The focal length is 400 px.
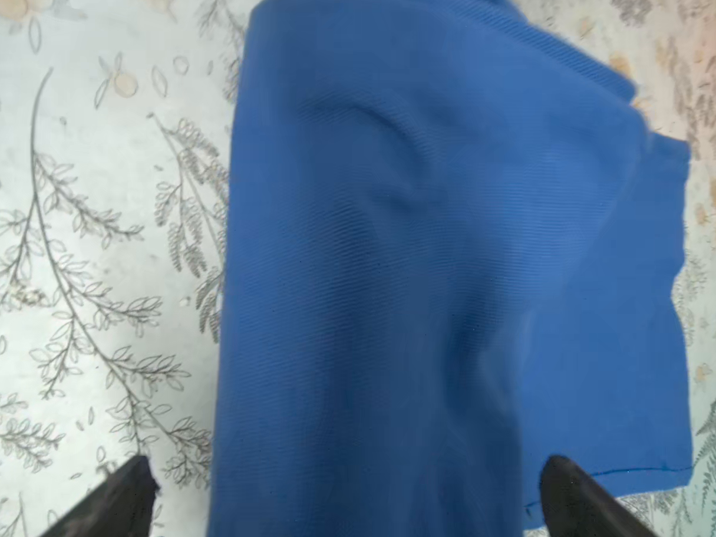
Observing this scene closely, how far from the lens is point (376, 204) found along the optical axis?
0.441 ft

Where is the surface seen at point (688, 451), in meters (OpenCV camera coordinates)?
(0.242, 0.124, 0.302)

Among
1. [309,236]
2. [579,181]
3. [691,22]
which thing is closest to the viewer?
[309,236]

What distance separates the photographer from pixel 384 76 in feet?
0.433

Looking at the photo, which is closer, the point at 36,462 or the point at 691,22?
the point at 36,462

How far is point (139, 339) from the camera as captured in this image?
153mm

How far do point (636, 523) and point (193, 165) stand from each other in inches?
6.63

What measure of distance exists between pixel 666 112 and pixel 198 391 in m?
0.411

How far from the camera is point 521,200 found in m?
0.150

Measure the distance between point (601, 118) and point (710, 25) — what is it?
372 millimetres

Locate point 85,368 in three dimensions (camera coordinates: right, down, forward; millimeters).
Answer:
(-101, 34, 144)

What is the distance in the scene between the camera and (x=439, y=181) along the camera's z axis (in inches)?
5.62

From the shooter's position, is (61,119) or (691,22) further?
(691,22)

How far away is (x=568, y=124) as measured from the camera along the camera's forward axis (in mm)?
147

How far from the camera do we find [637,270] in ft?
0.889

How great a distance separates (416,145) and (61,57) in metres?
0.132

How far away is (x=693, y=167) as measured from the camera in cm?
36.3

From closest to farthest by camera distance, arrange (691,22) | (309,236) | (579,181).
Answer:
(309,236), (579,181), (691,22)

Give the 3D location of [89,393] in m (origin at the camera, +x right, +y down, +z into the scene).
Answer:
(-0.099, 0.043, 0.145)

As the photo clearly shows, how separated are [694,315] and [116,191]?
1.488ft

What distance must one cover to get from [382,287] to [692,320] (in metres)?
0.370

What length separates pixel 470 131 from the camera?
0.141m
